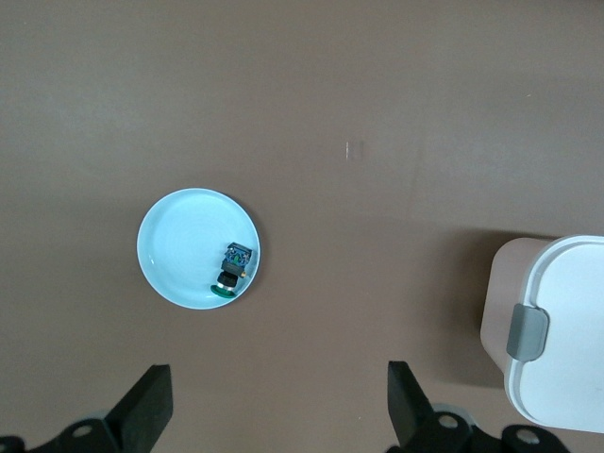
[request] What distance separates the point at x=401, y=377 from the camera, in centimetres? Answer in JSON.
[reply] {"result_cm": 13.1}
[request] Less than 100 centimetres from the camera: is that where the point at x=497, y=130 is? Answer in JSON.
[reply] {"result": true}
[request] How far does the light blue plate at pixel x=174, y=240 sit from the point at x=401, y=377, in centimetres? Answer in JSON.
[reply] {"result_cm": 49.1}
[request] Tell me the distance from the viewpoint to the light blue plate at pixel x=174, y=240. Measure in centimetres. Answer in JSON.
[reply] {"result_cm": 56.0}
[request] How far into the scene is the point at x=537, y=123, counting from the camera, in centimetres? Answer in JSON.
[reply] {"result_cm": 52.9}
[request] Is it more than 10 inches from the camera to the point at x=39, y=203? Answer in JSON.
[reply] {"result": true}
